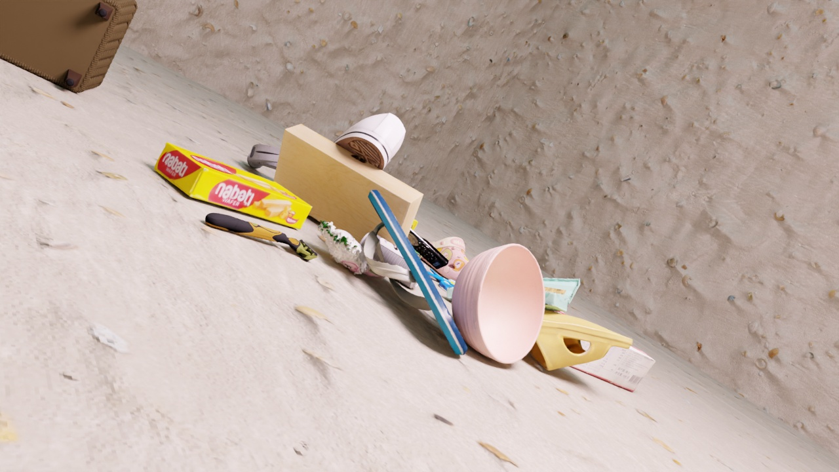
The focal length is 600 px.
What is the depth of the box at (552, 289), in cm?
98.7
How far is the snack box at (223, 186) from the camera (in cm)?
82.0
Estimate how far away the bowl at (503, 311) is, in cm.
78.4
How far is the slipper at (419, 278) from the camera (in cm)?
78.0
